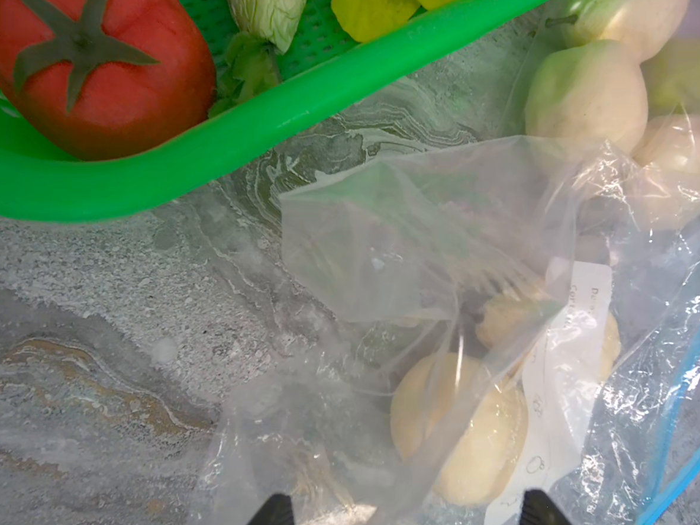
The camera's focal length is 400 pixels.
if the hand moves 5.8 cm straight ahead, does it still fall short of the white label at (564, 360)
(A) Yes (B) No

A

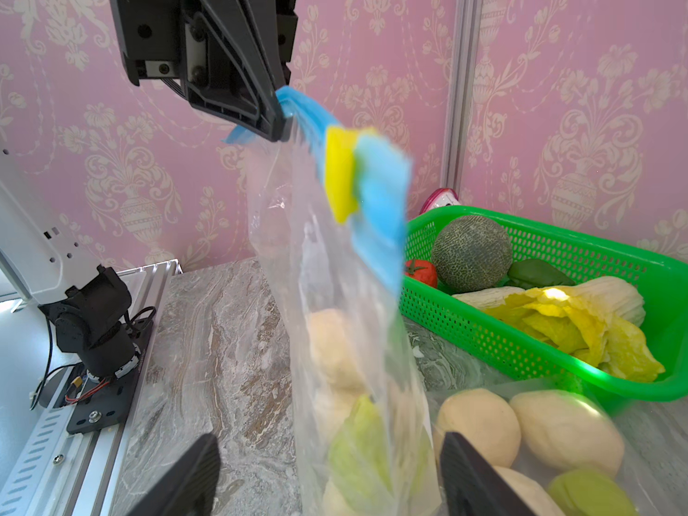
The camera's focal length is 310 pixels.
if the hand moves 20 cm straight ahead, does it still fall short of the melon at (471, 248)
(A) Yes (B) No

A

